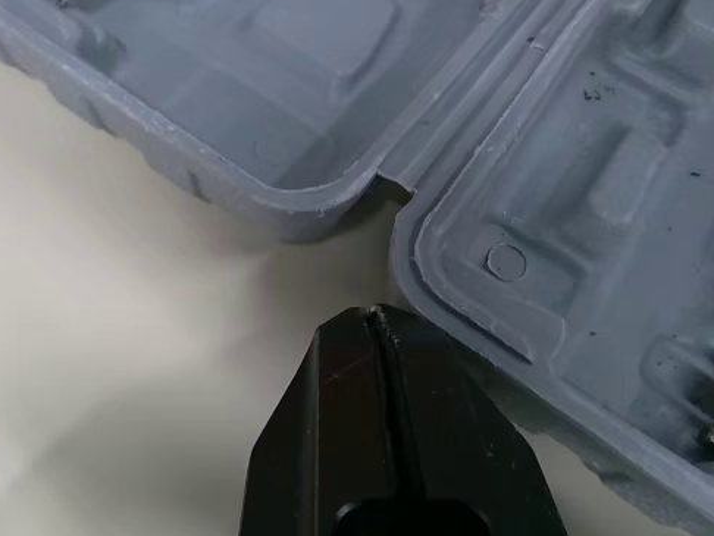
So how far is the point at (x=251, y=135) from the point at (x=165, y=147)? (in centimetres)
Approximately 2.3 cm.
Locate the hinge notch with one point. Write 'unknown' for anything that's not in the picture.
(x=391, y=187)
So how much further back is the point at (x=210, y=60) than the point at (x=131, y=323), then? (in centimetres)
By about 2.3 cm.
